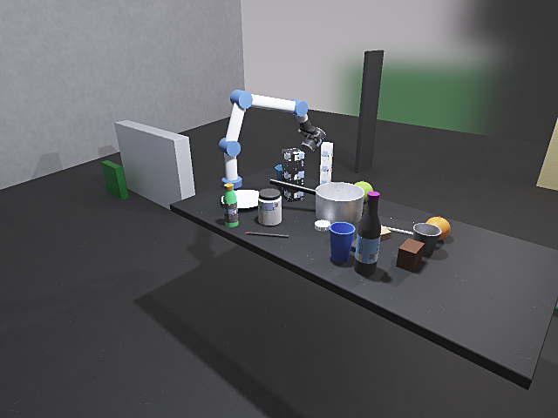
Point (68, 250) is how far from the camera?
Roughly 2.33 m
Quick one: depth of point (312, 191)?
Roughly 1.30 m
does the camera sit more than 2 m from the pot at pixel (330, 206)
No
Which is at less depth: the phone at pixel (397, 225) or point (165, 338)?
The phone at pixel (397, 225)
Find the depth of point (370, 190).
Roughly 1.39 m
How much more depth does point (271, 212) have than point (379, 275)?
Roughly 0.23 m
